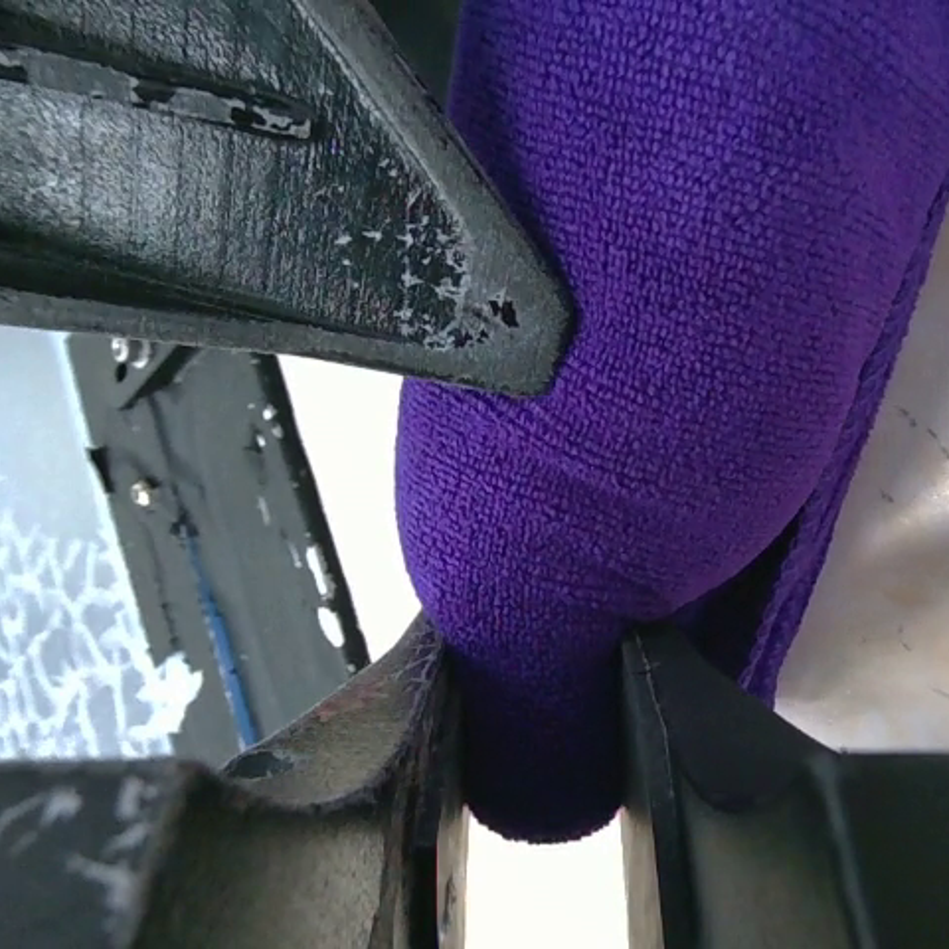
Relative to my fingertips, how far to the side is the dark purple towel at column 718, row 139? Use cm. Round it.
My estimate is 2 centimetres to the right.

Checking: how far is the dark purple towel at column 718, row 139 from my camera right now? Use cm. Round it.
Its depth is about 9 centimetres.

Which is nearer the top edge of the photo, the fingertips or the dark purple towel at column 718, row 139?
The dark purple towel at column 718, row 139 is closer to the top edge than the fingertips.

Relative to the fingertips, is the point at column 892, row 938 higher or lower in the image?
In the image, the point at column 892, row 938 appears lower than the fingertips.

